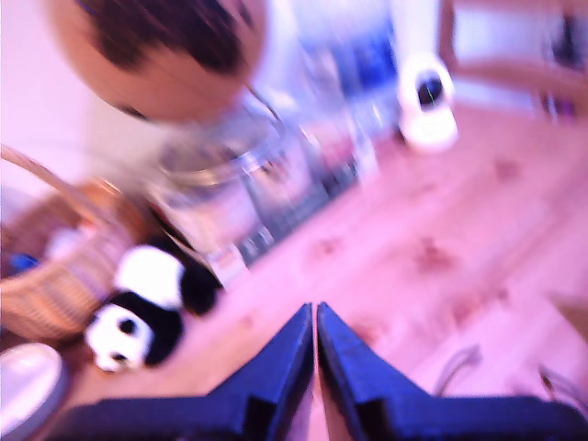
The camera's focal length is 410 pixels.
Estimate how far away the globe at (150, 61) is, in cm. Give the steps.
Physical size ≈ 19.2 cm
Opposite edges: (69, 61), (258, 61)
Size in pixels = 258 - 69 = 189 px
Depth = focal length × physical size / size in pixels = 410 × 19.2 / 189 = 41.7 cm
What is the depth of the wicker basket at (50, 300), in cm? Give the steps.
Physical size ≈ 19.7 cm
Opposite edges: (22, 335), (74, 187)
Size in pixels = √((74 - 22)² + (335 - 187)²) = 157 px
Depth = focal length × physical size / size in pixels = 410 × 19.7 / 157 = 51.4 cm
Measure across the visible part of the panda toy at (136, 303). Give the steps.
Physical size ≈ 10.7 cm
Opposite edges: (114, 283), (178, 340)
Size in pixels = √((178 - 114)² + (340 - 283)²) = 86 px
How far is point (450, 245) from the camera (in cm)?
49.2
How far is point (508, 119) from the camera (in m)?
0.657
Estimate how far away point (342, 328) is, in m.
0.111
